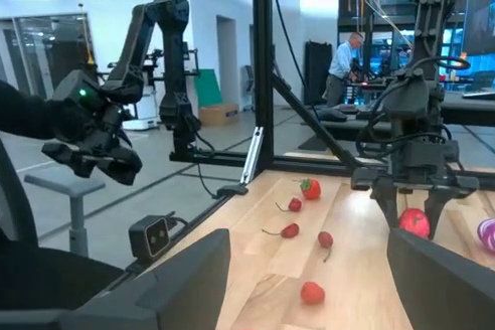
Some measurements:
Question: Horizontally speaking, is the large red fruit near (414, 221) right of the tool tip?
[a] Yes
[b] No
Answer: [a] Yes

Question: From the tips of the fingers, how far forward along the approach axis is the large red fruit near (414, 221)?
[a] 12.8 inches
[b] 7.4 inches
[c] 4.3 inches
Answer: [a] 12.8 inches

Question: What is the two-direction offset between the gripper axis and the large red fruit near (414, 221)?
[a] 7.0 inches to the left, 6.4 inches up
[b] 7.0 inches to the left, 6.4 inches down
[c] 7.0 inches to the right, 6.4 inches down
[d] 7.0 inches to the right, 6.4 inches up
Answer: [c] 7.0 inches to the right, 6.4 inches down

